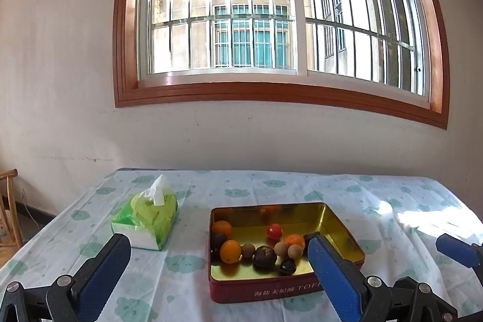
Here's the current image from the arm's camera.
What gripper opening do I need for the large orange at (230, 252)? Use cm. Just the number. 3.4
Estimate how far from the lens the red tomato at (274, 230) is. Use cm. Just the number. 36.7
Now find how far the large orange at (230, 252) is from the red tomato at (274, 230). Use cm. Just the number. 9.9
The large orange at (230, 252) or the gold tray at (302, 219): which one is farther away from the camera? gold tray
